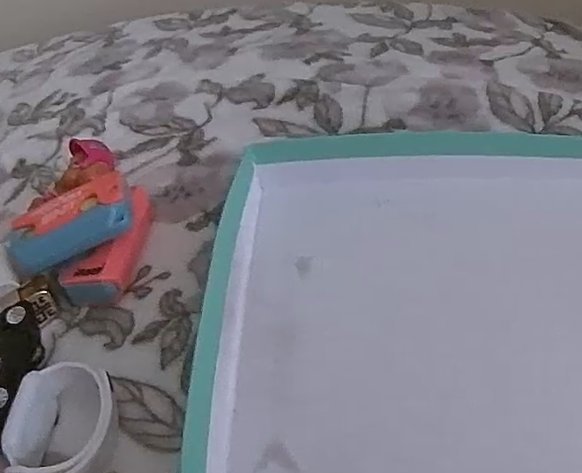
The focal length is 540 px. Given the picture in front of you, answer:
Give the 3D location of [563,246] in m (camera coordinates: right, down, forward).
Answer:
(0.133, 0.001, 0.246)

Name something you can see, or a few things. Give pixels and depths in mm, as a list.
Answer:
- teal-rimmed white tray [217, 302]: 224 mm

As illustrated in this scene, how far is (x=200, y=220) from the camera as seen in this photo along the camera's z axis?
302mm

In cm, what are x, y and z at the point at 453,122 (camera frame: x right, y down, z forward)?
(10.0, -7.6, 33.4)

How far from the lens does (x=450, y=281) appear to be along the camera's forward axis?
241mm

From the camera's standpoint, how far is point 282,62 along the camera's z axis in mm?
423

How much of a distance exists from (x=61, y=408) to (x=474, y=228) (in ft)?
0.719

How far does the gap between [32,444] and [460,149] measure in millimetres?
251

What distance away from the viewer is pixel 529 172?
0.280 m

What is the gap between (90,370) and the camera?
220 millimetres

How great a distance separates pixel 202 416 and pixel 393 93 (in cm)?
24.8

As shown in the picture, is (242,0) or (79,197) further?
(242,0)

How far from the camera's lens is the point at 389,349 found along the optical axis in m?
0.220

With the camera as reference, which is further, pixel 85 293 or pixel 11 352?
pixel 85 293

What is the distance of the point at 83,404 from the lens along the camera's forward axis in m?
0.230

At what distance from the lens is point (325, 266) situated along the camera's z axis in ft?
0.848

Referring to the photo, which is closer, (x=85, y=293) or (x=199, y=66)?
(x=85, y=293)

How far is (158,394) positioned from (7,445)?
0.072m
